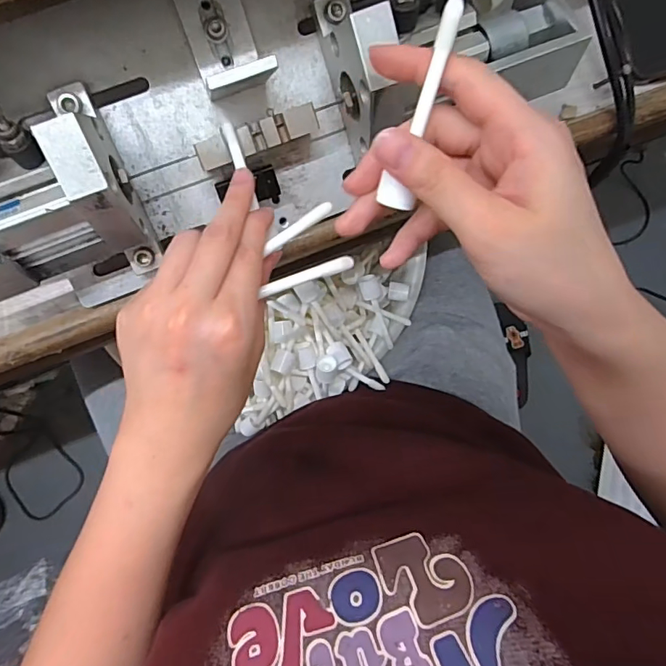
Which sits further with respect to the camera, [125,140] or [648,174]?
[648,174]

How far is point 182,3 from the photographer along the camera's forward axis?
0.26 m

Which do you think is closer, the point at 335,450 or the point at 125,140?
the point at 125,140

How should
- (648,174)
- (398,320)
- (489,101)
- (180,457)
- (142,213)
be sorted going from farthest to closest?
(648,174) > (398,320) > (142,213) > (180,457) > (489,101)

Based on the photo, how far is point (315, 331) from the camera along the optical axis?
45.8 cm

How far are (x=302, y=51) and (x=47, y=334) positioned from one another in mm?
241

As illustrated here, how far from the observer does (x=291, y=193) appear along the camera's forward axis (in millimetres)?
314

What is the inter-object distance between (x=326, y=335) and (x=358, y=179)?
0.25m

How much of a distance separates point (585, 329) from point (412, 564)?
123mm

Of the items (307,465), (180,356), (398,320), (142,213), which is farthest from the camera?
(398,320)

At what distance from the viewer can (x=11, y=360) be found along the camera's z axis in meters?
0.31

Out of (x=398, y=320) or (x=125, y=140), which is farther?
(x=398, y=320)

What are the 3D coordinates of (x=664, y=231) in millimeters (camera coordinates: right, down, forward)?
(864, -270, 1327)

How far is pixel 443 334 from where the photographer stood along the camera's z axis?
1.627 ft

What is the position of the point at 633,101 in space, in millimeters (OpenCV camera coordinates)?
(208, -162, 347)

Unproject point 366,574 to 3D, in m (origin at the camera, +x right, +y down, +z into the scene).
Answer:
(0.014, 0.105, 0.222)

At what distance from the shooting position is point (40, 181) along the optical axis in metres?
0.23

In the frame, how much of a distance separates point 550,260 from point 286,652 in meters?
0.18

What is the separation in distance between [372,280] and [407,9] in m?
0.27

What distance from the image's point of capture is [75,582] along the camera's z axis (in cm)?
25.3

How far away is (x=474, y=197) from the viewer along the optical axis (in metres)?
0.19

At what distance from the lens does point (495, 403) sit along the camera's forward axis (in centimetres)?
49.3

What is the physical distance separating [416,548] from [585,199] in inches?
6.46
